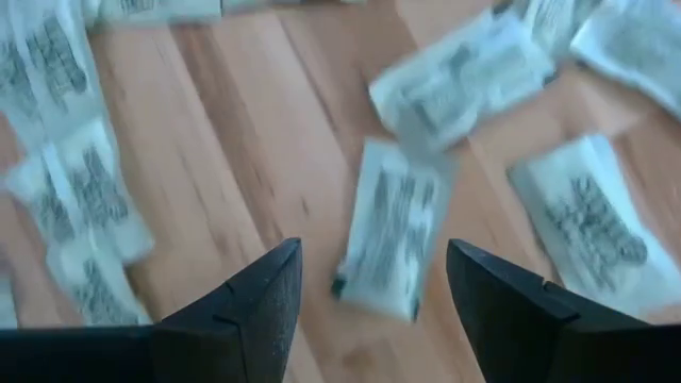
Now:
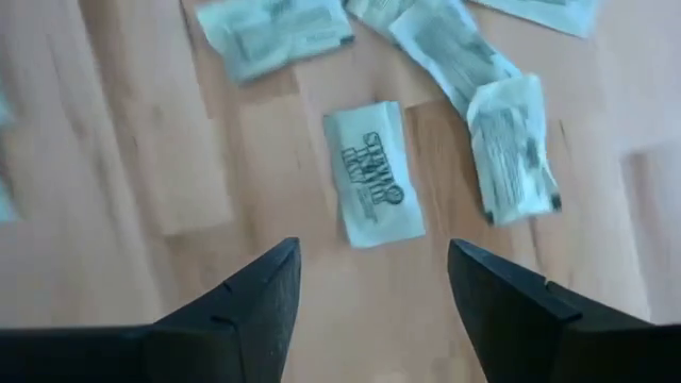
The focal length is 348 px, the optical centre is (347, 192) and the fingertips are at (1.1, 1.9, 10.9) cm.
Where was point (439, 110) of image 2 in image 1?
[655, 126]
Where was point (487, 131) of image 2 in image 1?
out of view
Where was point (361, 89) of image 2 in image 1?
[550, 128]
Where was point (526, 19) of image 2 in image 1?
out of view
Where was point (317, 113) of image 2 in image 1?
[499, 168]
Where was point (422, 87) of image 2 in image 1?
[623, 106]
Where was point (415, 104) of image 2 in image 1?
[621, 129]
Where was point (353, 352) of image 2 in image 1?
out of view
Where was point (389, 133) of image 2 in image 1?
[602, 171]
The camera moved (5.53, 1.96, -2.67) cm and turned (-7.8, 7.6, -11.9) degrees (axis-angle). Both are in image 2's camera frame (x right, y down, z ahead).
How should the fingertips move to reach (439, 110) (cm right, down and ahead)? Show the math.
In image 1: (655, 126)
Lens distortion: small
Without the rotation = (655, 126) rotated by (7.8, -7.6, 11.9) degrees = (597, 141)
Parallax in x = 597 − 439 = 158 px
Pixels from centre = 597 − 347 = 250 px
Depth = (focal length × move right − pixels from centre × move ahead) ÷ parallax = (348 × 5.53 − 250 × (-2.67)) ÷ 158 = (1924.44 − (-667.5)) ÷ 158 = 2591.94 ÷ 158 = 16.4 cm
Right of the camera = (x − centre x) × depth ÷ focal length = (439 − 347) × 16.4 ÷ 348 = 4.3 cm
Down from the camera = (y − centre y) × depth ÷ focal length = (110 − 192) × 16.4 ÷ 348 = -3.9 cm
Offset = (right, down, depth) − fingertips = (4.3, -3.9, 16.4) − (1.1, 1.9, 10.9) = (3.2, -5.8, 5.5) cm
If I closed now, would that point be between the fingertips? no
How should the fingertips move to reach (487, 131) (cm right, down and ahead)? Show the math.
In image 1: out of view, so can't triangulate
Depth ≈ 15.6 cm
Right of the camera = (x − centre x) × depth ÷ focal length = (487 − 347) × 15.6 ÷ 348 = 6.3 cm
Down from the camera = (y − centre y) × depth ÷ focal length = (131 − 192) × 15.6 ÷ 348 = -2.7 cm
Offset = (right, down, depth) − fingertips = (6.3, -2.7, 15.6) − (1.1, 1.9, 10.9) = (5.2, -4.6, 4.7) cm
If I closed now, would that point be between the fingertips? no
